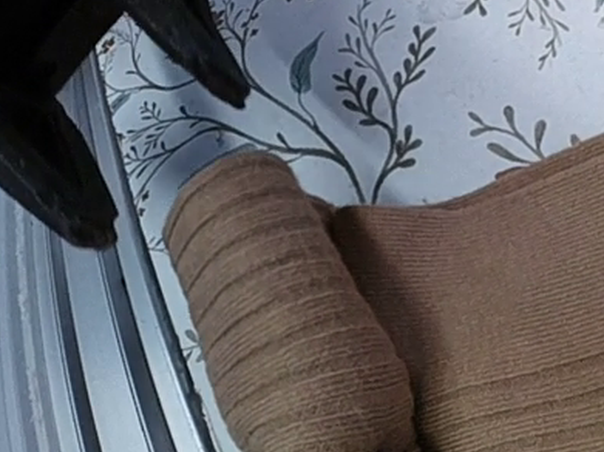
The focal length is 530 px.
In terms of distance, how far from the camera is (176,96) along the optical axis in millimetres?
214

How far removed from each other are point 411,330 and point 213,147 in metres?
0.11

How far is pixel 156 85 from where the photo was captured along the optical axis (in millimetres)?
228

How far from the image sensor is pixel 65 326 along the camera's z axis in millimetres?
185

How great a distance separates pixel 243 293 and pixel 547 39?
0.11 meters

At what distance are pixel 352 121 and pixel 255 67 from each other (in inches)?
2.31

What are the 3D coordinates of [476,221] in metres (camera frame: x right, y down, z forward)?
(0.039, -0.001, 0.112)

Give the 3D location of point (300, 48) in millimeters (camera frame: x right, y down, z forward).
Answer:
(-1, -65, 185)

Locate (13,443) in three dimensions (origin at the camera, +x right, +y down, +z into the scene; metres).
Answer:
(-0.111, 0.084, 0.170)

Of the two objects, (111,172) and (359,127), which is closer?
(359,127)

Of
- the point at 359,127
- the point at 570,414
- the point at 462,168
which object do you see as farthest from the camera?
the point at 359,127

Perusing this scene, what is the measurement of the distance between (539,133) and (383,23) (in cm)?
7.3

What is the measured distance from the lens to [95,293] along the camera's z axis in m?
0.18

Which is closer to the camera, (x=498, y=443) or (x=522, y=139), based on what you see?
(x=498, y=443)

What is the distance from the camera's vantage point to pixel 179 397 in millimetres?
143

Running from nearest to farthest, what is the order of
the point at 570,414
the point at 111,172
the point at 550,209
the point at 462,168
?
the point at 570,414
the point at 550,209
the point at 462,168
the point at 111,172

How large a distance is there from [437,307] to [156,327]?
92mm

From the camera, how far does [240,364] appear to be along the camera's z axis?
0.301 ft

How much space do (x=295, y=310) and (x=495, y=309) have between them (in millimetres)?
40

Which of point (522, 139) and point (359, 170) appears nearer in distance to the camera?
point (522, 139)

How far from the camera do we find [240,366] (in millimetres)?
92

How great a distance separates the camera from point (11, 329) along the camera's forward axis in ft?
0.66

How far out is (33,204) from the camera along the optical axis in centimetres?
10.2
